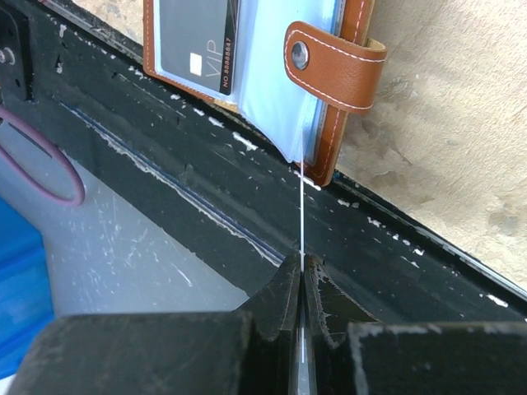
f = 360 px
1. When packing items in order from the camera's right side to its left side, would the gripper be packed before the black card at <198, 22>?
Yes.
2. If someone wants the gripper to touch the black card at <198, 22>, which way, left or right, should they move it in the camera's view?
Left.
